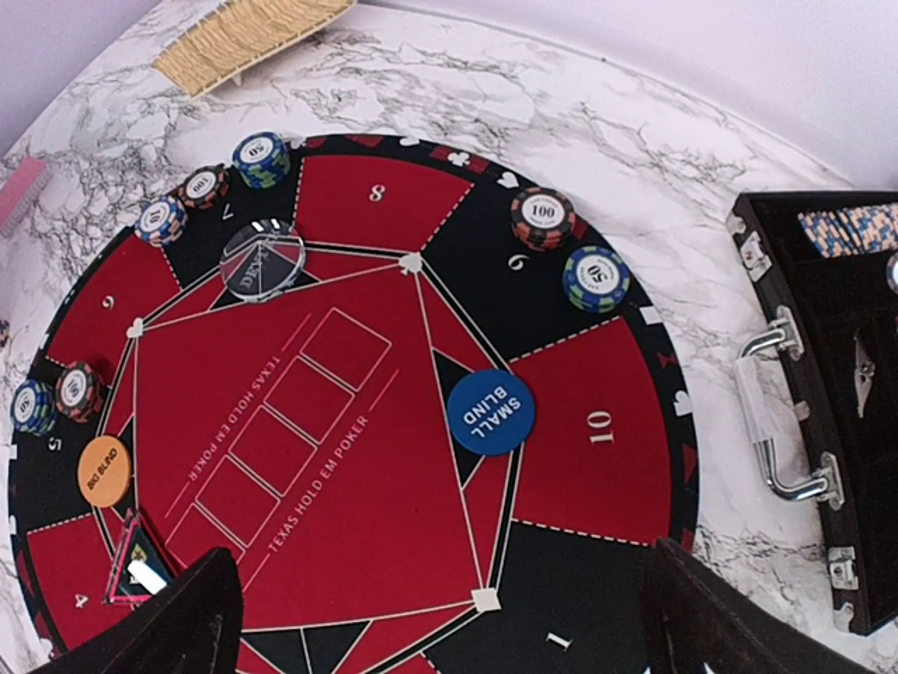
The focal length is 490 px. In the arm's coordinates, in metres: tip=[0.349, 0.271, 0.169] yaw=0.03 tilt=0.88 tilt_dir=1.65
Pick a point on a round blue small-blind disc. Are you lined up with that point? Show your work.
Round blue small-blind disc: pixel (491, 410)
Going straight down, the gripper lands at: (460, 555)
Offset right in the picture ≈ 0.019 m
Offset up in the picture ≈ 0.078 m
Picture right, in the arm's axes = (cos(yaw), sin(yaw)) = (cos(0.03), sin(0.03)) = (1.000, 0.030)
Picture up, in the arm's axes = (-sin(yaw), cos(yaw)) = (-0.030, 1.000)
Move = offset right × picture right + offset up × picture up = 0.019 × (1.000, 0.030) + 0.078 × (-0.030, 1.000) = (0.017, 0.079) m
Target = tip + move = (0.349, 0.271) + (0.017, 0.079) = (0.366, 0.350) m
Distance to move = √(0.017² + 0.079²) = 0.081 m
Lined up (within 0.02 m)? 0.081 ≥ 0.02, so no
